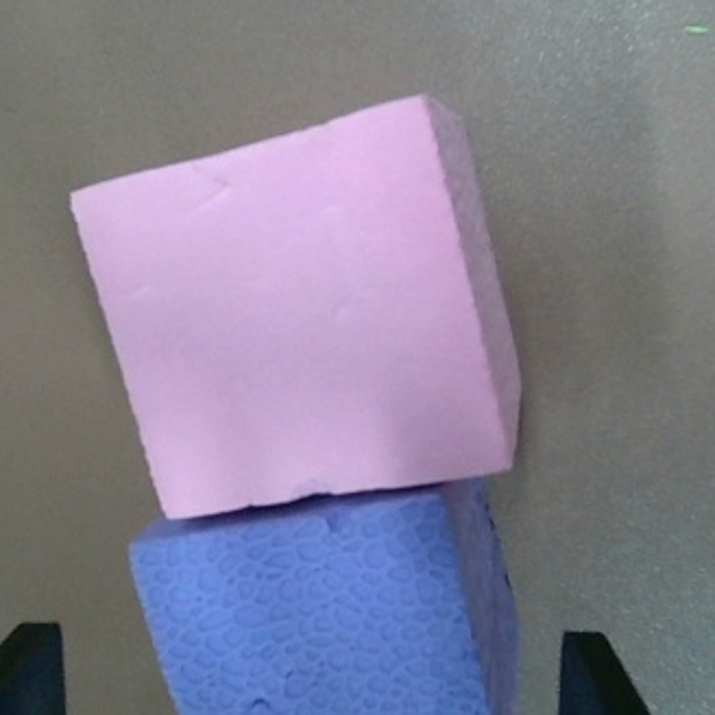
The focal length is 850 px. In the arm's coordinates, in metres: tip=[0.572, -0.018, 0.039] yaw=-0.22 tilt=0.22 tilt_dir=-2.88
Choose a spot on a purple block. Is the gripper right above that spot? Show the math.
Purple block: at (338, 637)
Where the gripper would land: (313, 673)
Offset right in the picture ≈ 0.009 m
Offset up in the picture ≈ 0.016 m
Picture right, in the arm's axes = (cos(yaw), sin(yaw)) = (cos(-0.22), sin(-0.22)) = (0.976, -0.218)
Picture up, in the arm's axes = (-sin(yaw), cos(yaw)) = (0.218, 0.976)
Move = offset right × picture right + offset up × picture up = 0.009 × (0.976, -0.218) + 0.016 × (0.218, 0.976) = (0.012, 0.014) m
New position = tip + move = (0.572, -0.018) + (0.012, 0.014) = (0.584, -0.004) m
Length of the move = √(0.012² + 0.014²) = 0.018 m
Lined up (within 0.02 m)? 0.018 < 0.02, so yes
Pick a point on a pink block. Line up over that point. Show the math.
Pink block: at (299, 288)
Where the gripper would land: (313, 673)
Offset right in the picture ≈ 0.004 m
Offset up in the picture ≈ 0.077 m
Picture right, in the arm's axes = (cos(yaw), sin(yaw)) = (cos(-0.22), sin(-0.22)) = (0.976, -0.218)
Picture up, in the arm's axes = (-sin(yaw), cos(yaw)) = (0.218, 0.976)
Move = offset right × picture right + offset up × picture up = 0.004 × (0.976, -0.218) + 0.077 × (0.218, 0.976) = (0.021, 0.074) m
New position = tip + move = (0.572, -0.018) + (0.021, 0.074) = (0.593, 0.056) m
Length of the move = √(0.021² + 0.074²) = 0.077 m
Lined up already (within 0.02 m)? 0.077 ≥ 0.02, so no
